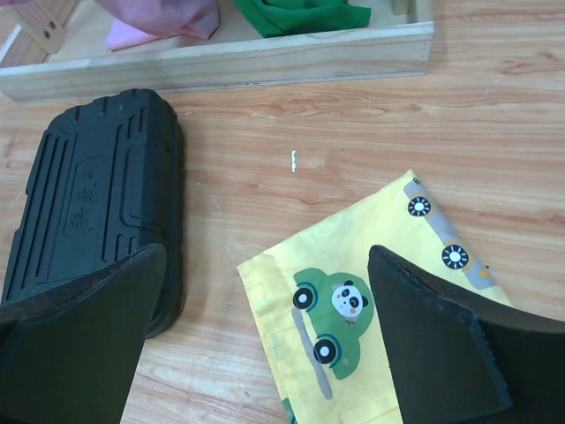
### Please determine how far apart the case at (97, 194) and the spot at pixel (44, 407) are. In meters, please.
0.256 meters

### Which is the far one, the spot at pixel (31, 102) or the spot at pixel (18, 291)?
The spot at pixel (31, 102)

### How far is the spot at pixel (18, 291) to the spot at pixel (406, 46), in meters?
0.411 meters

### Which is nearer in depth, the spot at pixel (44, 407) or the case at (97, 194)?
The spot at pixel (44, 407)

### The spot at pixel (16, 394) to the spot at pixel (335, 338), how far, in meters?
0.225 meters

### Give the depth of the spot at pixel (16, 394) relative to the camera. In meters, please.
0.068 meters

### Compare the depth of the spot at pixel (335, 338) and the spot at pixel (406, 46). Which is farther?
The spot at pixel (406, 46)

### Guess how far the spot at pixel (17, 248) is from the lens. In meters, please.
0.294 meters

